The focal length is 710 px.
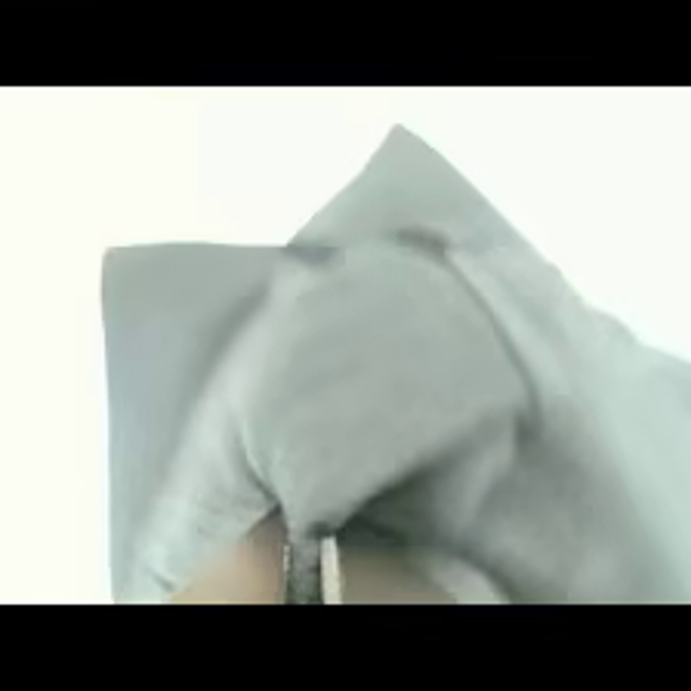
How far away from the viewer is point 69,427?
349mm

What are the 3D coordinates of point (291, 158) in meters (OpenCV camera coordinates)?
(-0.004, -0.103, 0.325)

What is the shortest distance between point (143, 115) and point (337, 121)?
0.320ft

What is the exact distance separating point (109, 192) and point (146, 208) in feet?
0.072

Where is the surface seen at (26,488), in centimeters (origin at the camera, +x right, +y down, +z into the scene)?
(-13.7, 5.2, 35.3)

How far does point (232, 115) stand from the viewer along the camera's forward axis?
333 mm

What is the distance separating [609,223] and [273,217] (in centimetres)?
14.3

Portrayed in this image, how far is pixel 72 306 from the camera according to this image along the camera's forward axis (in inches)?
13.80

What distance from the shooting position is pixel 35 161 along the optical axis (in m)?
0.358

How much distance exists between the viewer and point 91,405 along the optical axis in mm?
346

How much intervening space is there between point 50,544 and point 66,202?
0.170 m

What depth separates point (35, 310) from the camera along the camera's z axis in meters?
0.355

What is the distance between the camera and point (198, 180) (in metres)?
0.336

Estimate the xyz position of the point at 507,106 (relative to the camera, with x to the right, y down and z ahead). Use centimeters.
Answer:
(8.7, -11.7, 29.8)

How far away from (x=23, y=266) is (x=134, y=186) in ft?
0.233

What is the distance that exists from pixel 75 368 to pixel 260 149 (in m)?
0.139

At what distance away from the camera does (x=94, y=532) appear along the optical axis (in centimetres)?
34.4

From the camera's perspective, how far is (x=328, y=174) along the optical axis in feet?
1.048
